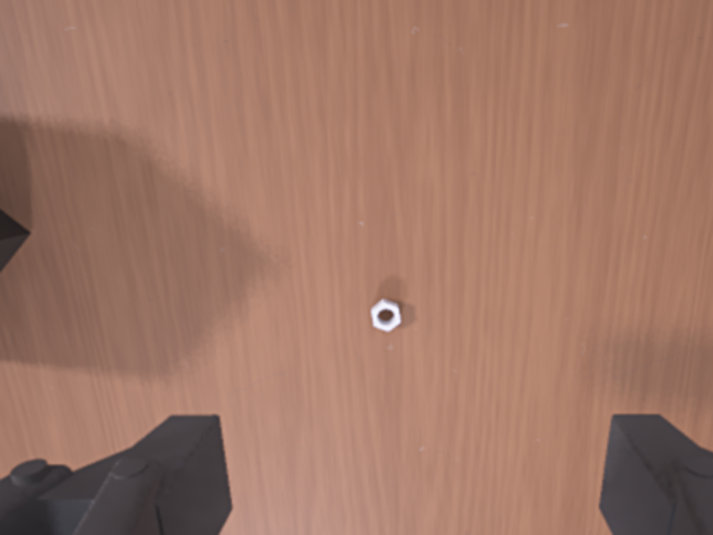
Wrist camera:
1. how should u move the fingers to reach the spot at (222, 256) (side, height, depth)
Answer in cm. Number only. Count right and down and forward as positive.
[-6.9, -2.3, +9.3]
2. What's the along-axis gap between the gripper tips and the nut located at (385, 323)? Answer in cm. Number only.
9.3
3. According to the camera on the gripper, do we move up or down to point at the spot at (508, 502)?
down
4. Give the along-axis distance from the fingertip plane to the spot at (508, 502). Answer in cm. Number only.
9.8
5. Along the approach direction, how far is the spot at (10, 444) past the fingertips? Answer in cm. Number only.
8.7
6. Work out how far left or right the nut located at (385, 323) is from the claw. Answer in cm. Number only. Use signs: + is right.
-1.1
